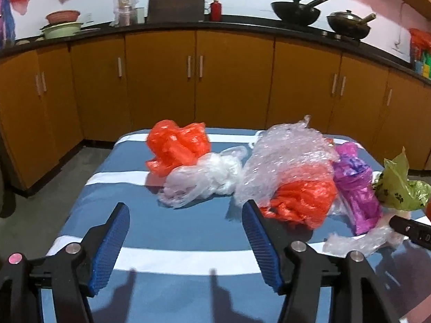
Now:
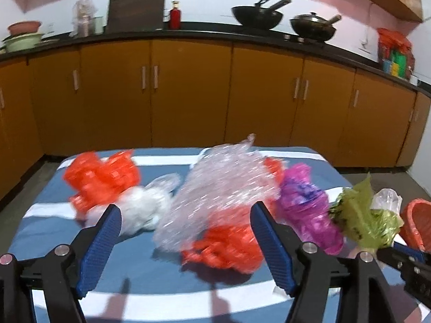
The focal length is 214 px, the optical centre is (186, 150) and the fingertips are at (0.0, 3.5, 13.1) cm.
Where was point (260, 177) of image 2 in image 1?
[323, 145]
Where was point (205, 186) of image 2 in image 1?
[276, 152]
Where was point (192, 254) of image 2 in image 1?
[268, 210]
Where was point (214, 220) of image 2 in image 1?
[289, 178]
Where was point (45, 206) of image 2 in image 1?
[110, 174]
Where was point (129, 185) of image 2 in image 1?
[203, 152]
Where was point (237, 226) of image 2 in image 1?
[308, 183]
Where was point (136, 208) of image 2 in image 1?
[212, 171]
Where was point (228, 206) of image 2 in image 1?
[301, 166]
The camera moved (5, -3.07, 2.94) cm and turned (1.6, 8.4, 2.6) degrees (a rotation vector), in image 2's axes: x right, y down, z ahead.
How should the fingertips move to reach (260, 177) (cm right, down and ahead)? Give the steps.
Same point in image 1: (323, 145)
Lens distortion: too large to triangulate
Estimated depth ~ 19.2 cm
Right of the camera ~ 6.9 cm
Down from the camera ~ 2.6 cm
Offset = (right, down, depth) - fingertips = (6.9, 2.6, 19.2) - (0.0, 3.5, 13.1) = (6.9, -0.9, 6.1) cm
Would the fingertips close on that exact spot? no
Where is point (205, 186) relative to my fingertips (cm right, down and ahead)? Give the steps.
Same point in image 1: (276, 152)
Lens distortion: too large to triangulate
Estimated depth ~ 20.7 cm
Right of the camera = (x - centre x) * depth / focal length = (205 - 186) * 20.7 / 214 = 1.8 cm
Down from the camera = (y - centre y) * depth / focal length = (186 - 150) * 20.7 / 214 = 3.5 cm
Offset = (right, down, depth) - fingertips = (1.8, 3.5, 20.7) - (0.0, 3.5, 13.1) = (1.8, 0.0, 7.6) cm
Would the fingertips close on that exact spot? no
